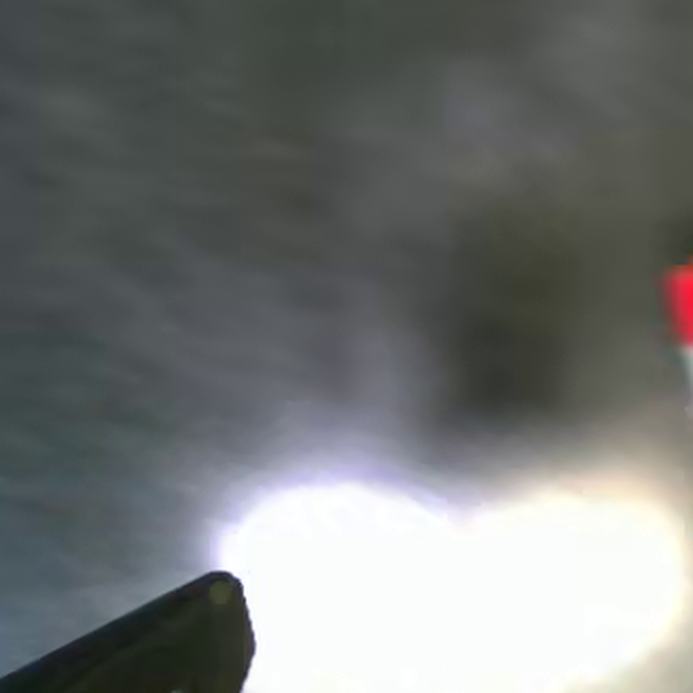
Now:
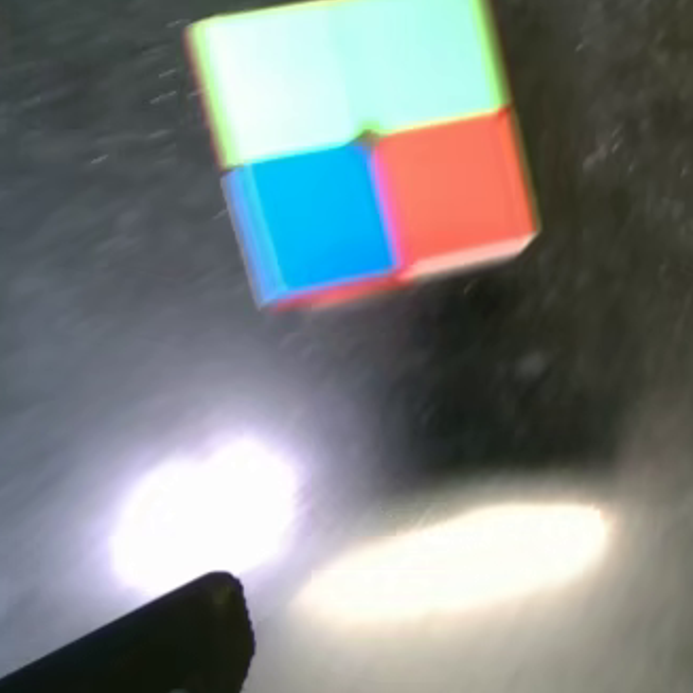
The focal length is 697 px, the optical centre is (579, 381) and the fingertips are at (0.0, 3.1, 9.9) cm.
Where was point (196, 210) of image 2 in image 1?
[660, 369]
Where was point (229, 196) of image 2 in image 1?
[689, 360]
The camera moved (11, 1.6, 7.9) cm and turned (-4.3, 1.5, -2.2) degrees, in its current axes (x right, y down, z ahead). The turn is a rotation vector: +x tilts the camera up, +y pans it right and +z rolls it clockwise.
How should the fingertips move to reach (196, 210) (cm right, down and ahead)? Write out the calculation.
In image 1: (660, 369)
Lens distortion: small
With the camera's turn undone = (660, 369) rotated by (4.3, -1.5, 2.2) degrees = (643, 319)
Parallax in x = 643 - 196 = 447 px
Pixels from centre = 643 - 579 = 64 px
Depth = (focal length · move right - pixels from centre · move ahead) / parallax = (697 · 11 - 64 · 7.9) / 447 = (7667 - 505.6) / 447 = 7161.4 / 447 = 16.0 cm
Right of the camera = (x - centre x) · depth / focal length = (196 - 579) · 16.0 / 697 = -8.8 cm
Down from the camera = (y - centre y) · depth / focal length = (210 - 381) · 16.0 / 697 = -3.9 cm
From the fingertips = (right, down, depth) - fingertips = (-8.8, -3.9, 16.0) - (0.0, 3.1, 9.9) = (-8.8, -7.0, 6.1) cm
Would closing now pinch that exact spot? no
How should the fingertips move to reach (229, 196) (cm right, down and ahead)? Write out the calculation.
In image 1: (689, 360)
Lens distortion: small
With the camera's turn undone = (689, 360) rotated by (4.3, -1.5, 2.2) degrees = (673, 312)
Parallax in x = 673 - 229 = 444 px
Pixels from centre = 673 - 579 = 94 px
Depth = (focal length · move right - pixels from centre · move ahead) / parallax = (697 · 11 - 94 · 7.9) / 444 = (7667 - 742.6) / 444 = 6924.4 / 444 = 15.6 cm
Right of the camera = (x - centre x) · depth / focal length = (229 - 579) · 15.6 / 697 = -7.8 cm
Down from the camera = (y - centre y) · depth / focal length = (196 - 381) · 15.6 / 697 = -4.1 cm
From the fingertips = (right, down, depth) - fingertips = (-7.8, -4.1, 15.6) - (0.0, 3.1, 9.9) = (-7.8, -7.2, 5.7) cm
Would closing now pinch that exact spot? no
